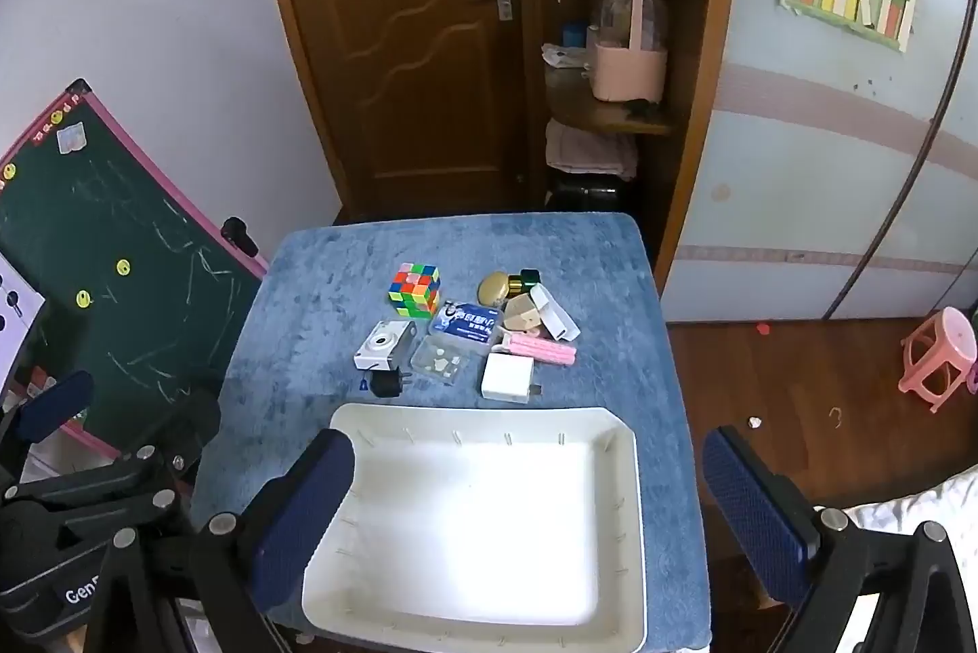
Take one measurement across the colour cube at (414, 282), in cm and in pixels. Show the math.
Actual span ≈ 7.3 cm
Opposite edges: (411, 316), (417, 264)
Apparent span = √((417 − 411)² + (316 − 264)²) = 52 px
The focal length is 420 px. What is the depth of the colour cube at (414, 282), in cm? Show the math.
Depth = focal length × actual span / apparent span = 420 × 7.3 / 52 = 59.0 cm
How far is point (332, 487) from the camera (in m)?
0.094
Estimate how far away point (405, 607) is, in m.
0.345
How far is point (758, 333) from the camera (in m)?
1.313
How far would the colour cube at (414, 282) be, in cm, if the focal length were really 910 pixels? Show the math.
Depth = focal length × actual span / apparent span = 910 × 7.3 / 52 = 127.8 cm
